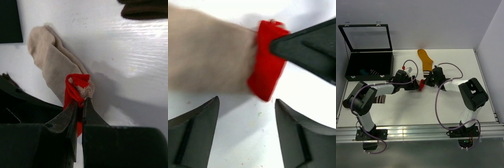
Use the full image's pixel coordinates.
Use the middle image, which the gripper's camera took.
**How far does the beige sock at pixel <190, 52> sit to either side of the jaws? Reply in plain English.**
Looks like 2.3 inches to the left.

**How far does the TCP still need to travel forward to reach the level of the beige sock at pixel <190, 52>? Reply in plain English.**
The beige sock at pixel <190, 52>: 1.4 inches.

